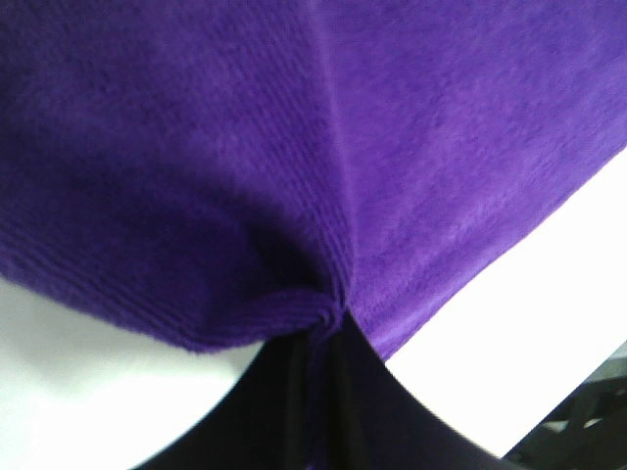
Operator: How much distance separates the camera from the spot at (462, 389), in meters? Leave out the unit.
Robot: 0.165
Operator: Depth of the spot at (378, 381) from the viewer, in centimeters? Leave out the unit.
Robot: 8.3
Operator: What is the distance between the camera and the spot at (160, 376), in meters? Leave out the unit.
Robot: 0.108
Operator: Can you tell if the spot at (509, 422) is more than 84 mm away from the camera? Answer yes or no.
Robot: Yes
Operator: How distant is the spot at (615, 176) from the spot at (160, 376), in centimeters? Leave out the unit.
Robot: 15.9
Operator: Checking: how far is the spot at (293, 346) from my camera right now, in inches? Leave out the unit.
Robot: 3.7
